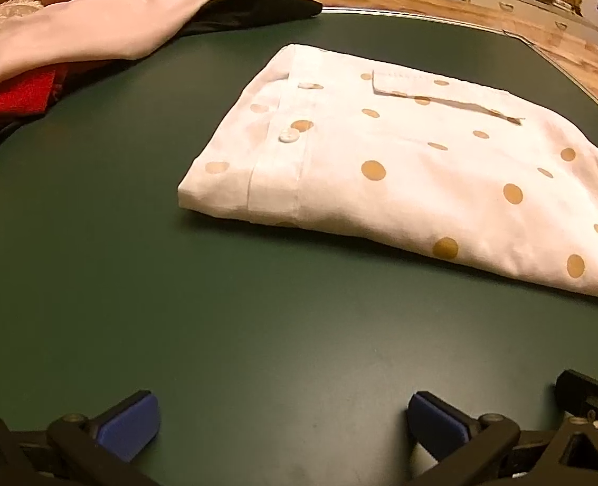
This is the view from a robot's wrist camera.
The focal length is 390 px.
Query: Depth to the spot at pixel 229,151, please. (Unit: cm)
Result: 21.3
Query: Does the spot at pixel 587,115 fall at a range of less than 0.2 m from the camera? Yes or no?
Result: No
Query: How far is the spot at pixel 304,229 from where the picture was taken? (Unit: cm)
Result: 20.7
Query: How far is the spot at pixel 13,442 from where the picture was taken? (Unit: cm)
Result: 6.3
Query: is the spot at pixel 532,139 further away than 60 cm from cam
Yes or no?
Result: No
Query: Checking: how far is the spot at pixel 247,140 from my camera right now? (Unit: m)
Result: 0.221
